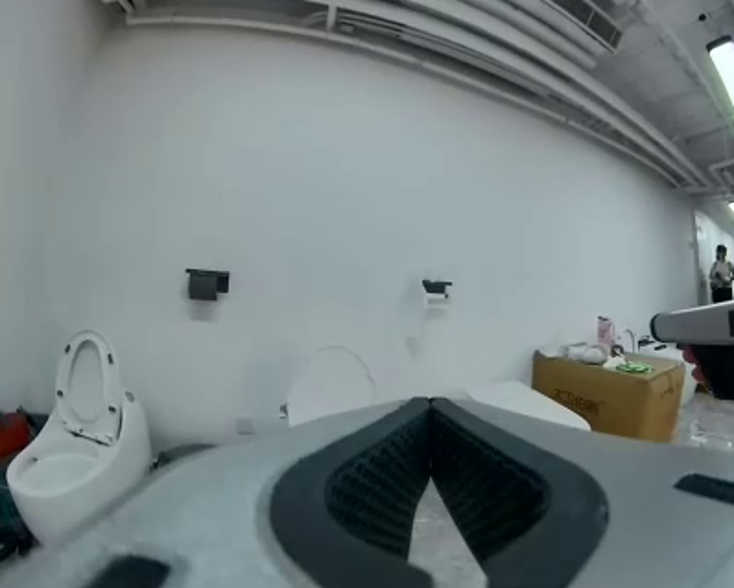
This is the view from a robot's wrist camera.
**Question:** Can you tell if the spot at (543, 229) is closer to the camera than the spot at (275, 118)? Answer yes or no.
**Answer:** No

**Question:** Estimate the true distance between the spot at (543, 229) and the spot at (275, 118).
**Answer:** 190 centimeters

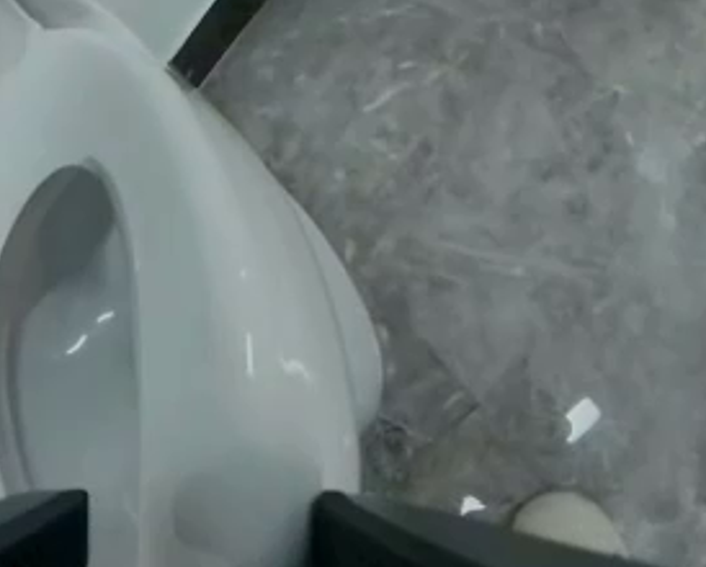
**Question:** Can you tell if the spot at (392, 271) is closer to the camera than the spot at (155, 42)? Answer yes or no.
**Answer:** Yes

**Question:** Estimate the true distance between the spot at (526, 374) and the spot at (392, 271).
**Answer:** 21 centimeters

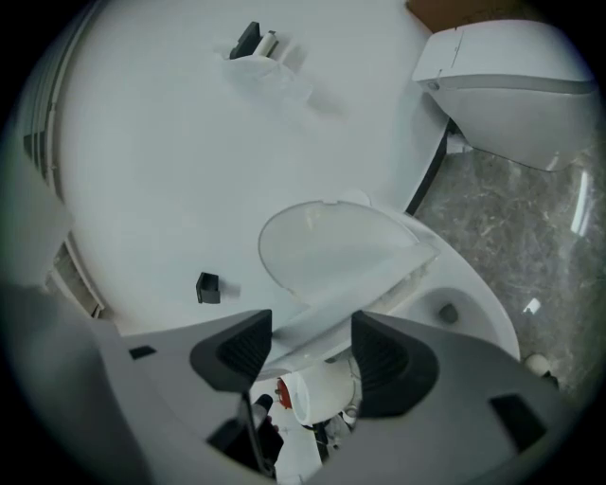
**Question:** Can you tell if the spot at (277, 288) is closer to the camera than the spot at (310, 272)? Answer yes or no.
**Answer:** No

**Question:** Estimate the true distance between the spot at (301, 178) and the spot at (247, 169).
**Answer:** 23 centimeters

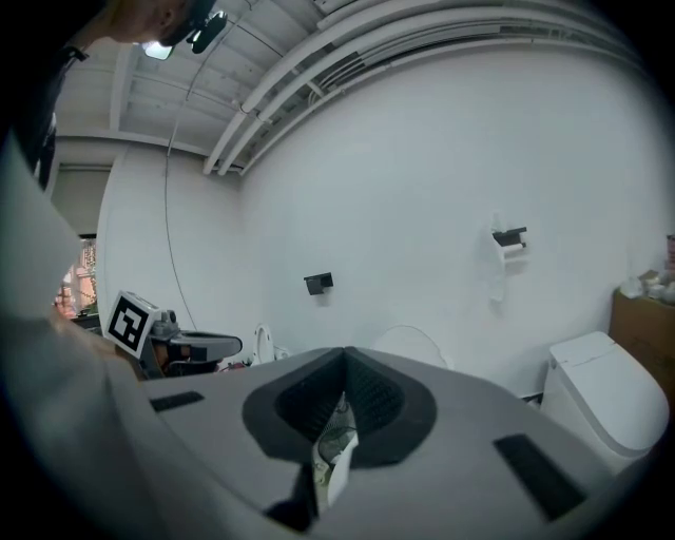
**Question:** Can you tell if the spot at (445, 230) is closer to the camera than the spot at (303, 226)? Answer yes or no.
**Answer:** Yes

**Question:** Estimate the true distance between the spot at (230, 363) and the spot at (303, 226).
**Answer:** 153 centimeters

